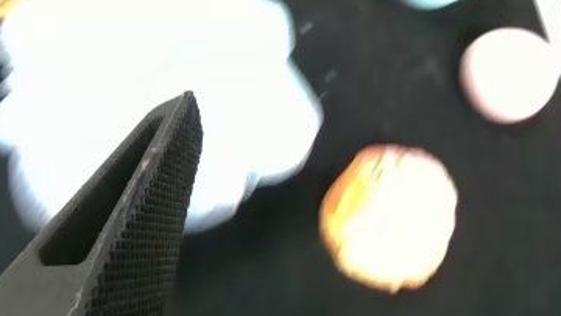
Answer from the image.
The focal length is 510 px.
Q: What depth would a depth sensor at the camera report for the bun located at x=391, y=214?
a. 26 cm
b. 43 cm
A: a.
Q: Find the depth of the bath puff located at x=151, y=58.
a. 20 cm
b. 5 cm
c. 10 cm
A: a.
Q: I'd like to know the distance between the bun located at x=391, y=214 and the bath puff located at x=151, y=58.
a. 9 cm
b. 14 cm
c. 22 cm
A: b.
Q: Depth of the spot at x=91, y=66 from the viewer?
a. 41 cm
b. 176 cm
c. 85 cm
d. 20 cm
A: d.
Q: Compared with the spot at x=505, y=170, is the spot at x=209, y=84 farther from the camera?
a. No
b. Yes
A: a.
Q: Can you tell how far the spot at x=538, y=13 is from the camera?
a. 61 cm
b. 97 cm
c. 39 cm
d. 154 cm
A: c.
